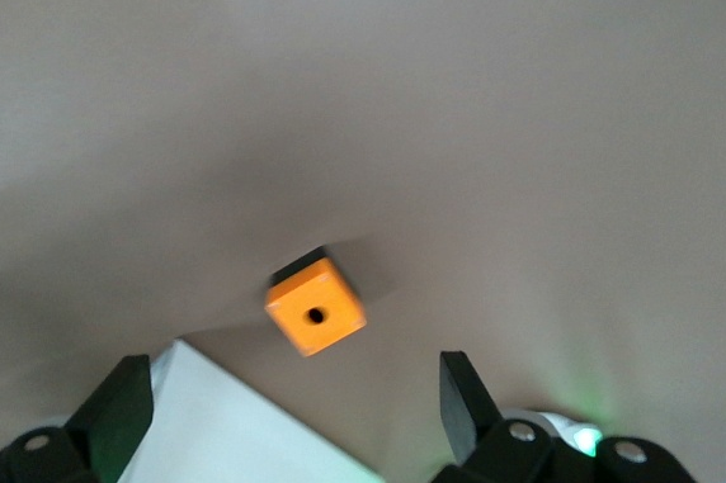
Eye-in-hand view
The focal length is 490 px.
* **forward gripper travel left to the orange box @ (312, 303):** 326 millimetres
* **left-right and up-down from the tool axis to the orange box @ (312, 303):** left: 2 millimetres, down: 102 millimetres
